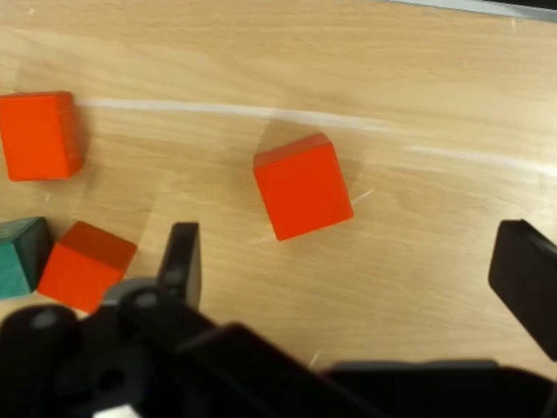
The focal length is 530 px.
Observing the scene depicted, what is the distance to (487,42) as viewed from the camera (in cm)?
25.1

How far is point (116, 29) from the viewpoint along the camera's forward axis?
0.818ft

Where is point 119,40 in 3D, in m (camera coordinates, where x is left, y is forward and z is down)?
(0.075, 0.250, -0.079)

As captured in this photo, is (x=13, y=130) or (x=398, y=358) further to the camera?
(x=398, y=358)

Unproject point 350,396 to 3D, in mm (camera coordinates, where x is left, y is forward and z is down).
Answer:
(-10, 76, 27)

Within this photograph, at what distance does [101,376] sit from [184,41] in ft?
0.594

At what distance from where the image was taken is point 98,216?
10.63 inches

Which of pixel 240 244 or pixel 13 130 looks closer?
pixel 13 130

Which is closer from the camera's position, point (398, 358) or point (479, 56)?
point (479, 56)

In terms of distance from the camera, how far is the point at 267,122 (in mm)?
259

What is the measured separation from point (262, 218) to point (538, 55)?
151mm

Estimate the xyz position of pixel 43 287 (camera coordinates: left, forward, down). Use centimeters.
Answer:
(10.6, 23.7, 3.6)

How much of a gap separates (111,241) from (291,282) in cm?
9.5

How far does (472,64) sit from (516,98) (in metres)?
0.027

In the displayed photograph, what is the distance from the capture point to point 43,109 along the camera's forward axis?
228 millimetres

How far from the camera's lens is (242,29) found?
0.249 meters

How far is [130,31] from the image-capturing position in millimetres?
249

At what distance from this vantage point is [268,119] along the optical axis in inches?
10.20

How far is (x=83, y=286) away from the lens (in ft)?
0.777

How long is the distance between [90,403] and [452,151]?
209 mm

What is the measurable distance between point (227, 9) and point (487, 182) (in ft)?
0.495
